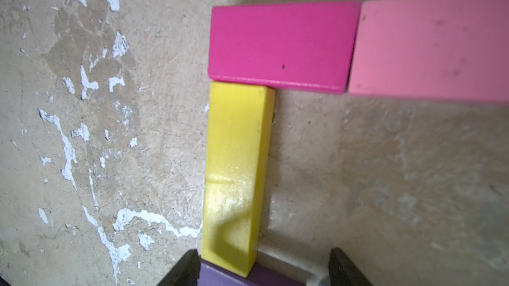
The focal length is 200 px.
how far up or down should you move the gripper, in its own frame, to line up on the pink block located at (454, 47)?

87 mm up.

Please find the distance between the long yellow block located at (241, 104) and the gripper's fingertips.

~71 mm.

Right or left: which way to slide the gripper toward the pink block located at (454, 47)?

Right.

